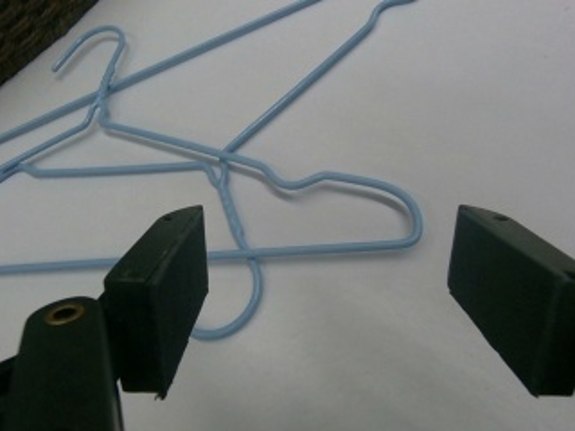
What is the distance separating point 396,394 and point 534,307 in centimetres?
10.3

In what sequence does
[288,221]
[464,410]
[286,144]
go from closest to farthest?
1. [464,410]
2. [288,221]
3. [286,144]

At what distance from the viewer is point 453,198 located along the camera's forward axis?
18.8 cm

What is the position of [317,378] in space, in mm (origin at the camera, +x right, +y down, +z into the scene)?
(13, 70, 168)

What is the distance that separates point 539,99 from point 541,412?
0.149 metres

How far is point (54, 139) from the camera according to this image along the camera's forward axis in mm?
273

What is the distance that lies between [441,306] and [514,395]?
42 millimetres

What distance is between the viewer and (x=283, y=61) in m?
0.255

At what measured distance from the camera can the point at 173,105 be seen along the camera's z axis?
0.861 ft

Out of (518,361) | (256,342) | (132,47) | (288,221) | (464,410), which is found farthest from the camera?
(132,47)

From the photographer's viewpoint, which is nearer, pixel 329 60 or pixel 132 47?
pixel 329 60

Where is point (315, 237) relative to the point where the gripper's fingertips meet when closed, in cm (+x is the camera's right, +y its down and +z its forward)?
(0.4, 0.5, 8.4)

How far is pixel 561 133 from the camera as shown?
0.618ft

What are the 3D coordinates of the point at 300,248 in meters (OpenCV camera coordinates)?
(0.007, 0.016, 0.194)

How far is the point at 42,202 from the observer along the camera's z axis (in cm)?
25.3

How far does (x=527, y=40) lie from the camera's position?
21.7 cm

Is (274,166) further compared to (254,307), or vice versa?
(274,166)

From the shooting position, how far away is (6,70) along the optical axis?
0.314m

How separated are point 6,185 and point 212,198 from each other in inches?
6.20

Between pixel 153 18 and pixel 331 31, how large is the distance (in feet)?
0.492

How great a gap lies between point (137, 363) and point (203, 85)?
226 mm

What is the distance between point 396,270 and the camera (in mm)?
180

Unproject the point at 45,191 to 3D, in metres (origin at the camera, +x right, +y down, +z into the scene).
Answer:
(-0.159, -0.016, 0.257)

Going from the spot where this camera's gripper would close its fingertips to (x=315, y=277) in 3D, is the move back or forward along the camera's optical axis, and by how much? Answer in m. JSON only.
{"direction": "forward", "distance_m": 0.076}

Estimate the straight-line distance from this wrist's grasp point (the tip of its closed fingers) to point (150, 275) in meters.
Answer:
0.055

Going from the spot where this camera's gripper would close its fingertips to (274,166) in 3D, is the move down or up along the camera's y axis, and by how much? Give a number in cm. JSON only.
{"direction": "up", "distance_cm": 3.4}

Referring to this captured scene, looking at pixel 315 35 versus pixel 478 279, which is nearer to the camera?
pixel 478 279
